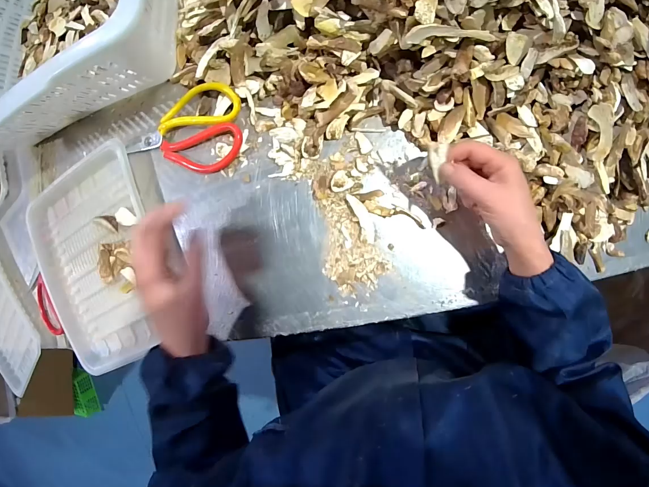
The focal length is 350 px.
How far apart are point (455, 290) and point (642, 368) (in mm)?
491

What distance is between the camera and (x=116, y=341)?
41.8cm

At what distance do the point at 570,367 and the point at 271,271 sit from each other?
1.141 feet

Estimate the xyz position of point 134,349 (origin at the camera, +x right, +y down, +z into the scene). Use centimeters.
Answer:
(-26.1, 13.7, 41.0)

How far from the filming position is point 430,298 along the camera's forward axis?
387mm

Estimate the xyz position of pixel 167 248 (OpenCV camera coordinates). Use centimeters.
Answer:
(-13.6, 0.3, 28.1)

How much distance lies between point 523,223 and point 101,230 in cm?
48.7

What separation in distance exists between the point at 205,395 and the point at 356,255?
214 mm

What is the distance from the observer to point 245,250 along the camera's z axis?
0.397 m

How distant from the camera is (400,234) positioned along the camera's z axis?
381 millimetres

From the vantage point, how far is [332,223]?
383mm

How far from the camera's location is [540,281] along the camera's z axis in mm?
279

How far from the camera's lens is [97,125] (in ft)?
1.311

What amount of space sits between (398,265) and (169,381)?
26.9cm

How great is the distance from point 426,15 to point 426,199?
0.201m

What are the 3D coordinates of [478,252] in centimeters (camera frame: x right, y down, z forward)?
(17.8, 0.9, 38.0)

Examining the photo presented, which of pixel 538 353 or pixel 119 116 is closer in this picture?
pixel 538 353

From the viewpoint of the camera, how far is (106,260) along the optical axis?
0.385 meters

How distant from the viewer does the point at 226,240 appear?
1.308 ft

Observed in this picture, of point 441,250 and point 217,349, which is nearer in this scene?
point 217,349
